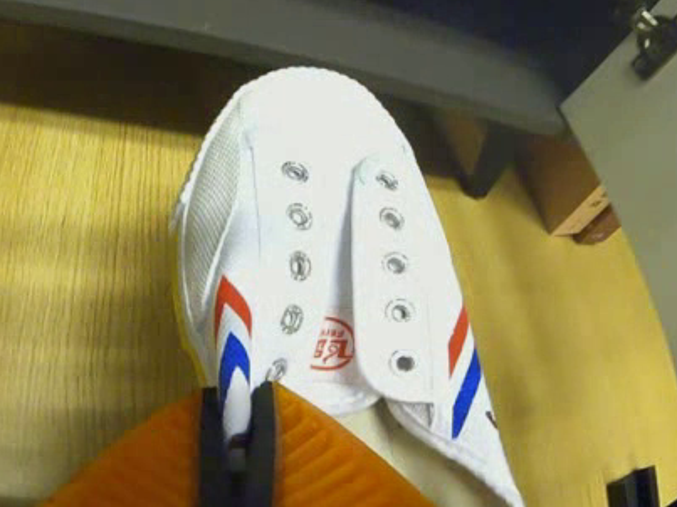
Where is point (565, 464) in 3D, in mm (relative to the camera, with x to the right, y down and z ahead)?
(194, 205, 391)

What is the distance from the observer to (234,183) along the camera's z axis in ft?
0.50

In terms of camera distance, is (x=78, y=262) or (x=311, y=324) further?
(x=78, y=262)

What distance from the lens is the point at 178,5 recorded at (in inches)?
10.37

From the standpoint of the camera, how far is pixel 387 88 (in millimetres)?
319

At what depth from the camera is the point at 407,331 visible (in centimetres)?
16.0

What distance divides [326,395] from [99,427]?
16.7cm

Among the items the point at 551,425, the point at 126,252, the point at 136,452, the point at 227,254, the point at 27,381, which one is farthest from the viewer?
the point at 551,425

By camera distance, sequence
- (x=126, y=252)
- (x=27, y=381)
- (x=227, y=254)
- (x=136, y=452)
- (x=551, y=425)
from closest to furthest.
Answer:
(x=136, y=452)
(x=227, y=254)
(x=27, y=381)
(x=126, y=252)
(x=551, y=425)

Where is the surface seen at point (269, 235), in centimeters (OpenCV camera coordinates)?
(-2.0, -0.6, 15.6)

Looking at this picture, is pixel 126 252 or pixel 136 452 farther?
pixel 126 252

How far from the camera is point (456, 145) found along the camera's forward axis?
521mm

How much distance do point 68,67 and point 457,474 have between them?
39.2 cm

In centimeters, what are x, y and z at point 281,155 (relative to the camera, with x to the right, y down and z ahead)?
(-1.7, -3.5, 16.3)

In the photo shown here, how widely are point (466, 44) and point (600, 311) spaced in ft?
1.07

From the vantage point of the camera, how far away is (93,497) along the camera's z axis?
0.09 metres

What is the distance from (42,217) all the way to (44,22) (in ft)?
0.45

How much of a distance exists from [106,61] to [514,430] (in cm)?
46.0

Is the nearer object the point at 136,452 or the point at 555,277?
the point at 136,452

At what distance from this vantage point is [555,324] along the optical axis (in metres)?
0.46

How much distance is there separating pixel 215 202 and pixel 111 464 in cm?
8.8

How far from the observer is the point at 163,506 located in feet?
0.29

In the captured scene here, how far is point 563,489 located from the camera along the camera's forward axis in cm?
37.8
